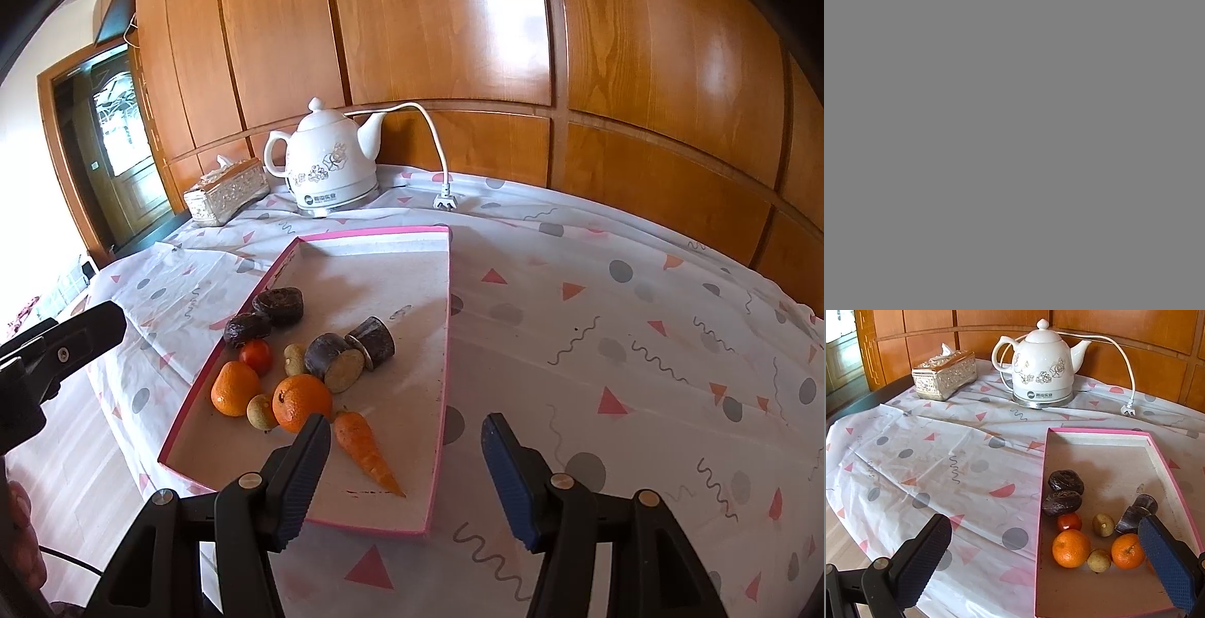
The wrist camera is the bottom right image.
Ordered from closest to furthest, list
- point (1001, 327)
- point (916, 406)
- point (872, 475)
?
point (872, 475)
point (916, 406)
point (1001, 327)

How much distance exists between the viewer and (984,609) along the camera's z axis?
0.641 ft

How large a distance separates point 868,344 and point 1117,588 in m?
2.693

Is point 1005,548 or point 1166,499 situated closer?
point 1005,548

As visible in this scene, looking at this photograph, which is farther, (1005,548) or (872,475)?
(872,475)

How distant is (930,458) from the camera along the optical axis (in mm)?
384

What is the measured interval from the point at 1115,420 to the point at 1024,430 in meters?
0.176

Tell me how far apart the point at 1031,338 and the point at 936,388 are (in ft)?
0.918

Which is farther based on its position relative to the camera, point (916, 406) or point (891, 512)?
point (916, 406)

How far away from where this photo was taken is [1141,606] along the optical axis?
0.168m

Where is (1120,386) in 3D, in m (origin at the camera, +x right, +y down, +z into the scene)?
(0.272, -0.203, 0.515)

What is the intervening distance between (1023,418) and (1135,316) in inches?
14.43

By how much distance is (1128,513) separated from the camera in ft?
0.725

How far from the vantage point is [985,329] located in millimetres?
634

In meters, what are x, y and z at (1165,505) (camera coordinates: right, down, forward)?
(0.207, 0.062, 0.260)

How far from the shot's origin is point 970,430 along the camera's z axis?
1.393 ft

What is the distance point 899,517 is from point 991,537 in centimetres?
13.8

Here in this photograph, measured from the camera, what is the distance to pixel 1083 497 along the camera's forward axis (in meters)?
0.289

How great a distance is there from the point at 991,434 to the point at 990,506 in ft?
0.559

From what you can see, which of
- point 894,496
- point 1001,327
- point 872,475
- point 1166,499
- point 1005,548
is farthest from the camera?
point 1001,327

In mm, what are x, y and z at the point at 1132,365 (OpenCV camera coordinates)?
(289, -245, 465)

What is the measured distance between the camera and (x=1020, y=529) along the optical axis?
263 millimetres

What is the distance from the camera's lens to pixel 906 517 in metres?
0.284
